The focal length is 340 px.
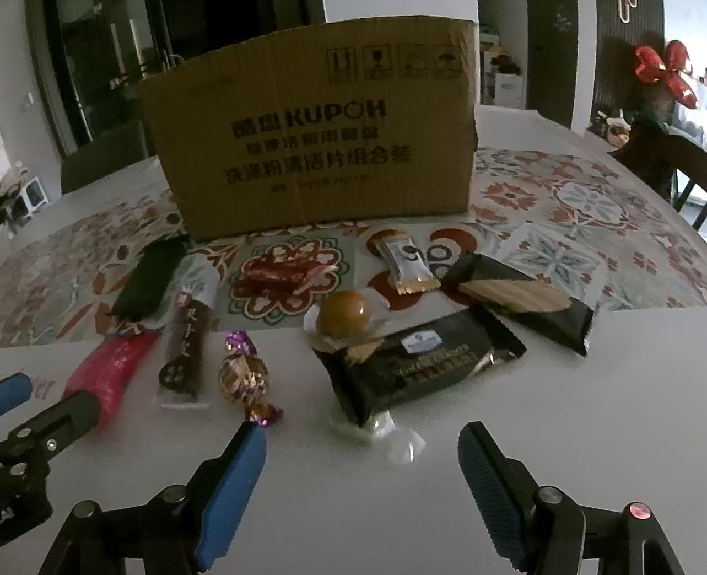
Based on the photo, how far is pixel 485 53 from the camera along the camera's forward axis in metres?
2.732

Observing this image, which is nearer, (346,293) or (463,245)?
(346,293)

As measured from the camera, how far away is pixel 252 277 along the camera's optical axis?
19.9cm

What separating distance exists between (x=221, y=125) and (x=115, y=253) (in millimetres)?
205

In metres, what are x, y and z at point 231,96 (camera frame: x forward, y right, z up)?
(0.187, -0.079, 0.127)

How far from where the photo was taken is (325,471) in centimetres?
11.9

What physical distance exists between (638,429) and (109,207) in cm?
66.4

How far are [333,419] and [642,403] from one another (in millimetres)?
154

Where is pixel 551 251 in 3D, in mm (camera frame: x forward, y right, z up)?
(210, 139, 30)

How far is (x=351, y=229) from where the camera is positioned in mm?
251

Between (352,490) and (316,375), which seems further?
(316,375)

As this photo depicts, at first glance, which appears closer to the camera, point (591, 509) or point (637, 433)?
point (591, 509)

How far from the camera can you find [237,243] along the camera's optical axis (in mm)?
260

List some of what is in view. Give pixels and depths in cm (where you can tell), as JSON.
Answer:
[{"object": "red bow", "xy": [666, 70]}, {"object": "wrapped candy", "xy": [244, 376], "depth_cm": 14.0}, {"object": "cardboard box", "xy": [319, 130], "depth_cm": 20.7}, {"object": "small white sachet", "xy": [407, 263], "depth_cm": 19.6}, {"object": "round golden sweet", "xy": [344, 312], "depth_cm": 16.8}, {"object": "black biscuit packet", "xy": [413, 356], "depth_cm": 13.8}]

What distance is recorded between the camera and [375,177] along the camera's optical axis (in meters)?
0.231

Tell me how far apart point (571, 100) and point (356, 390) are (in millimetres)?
2933

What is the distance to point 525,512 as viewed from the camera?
5.7 centimetres

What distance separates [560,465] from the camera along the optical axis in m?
0.105
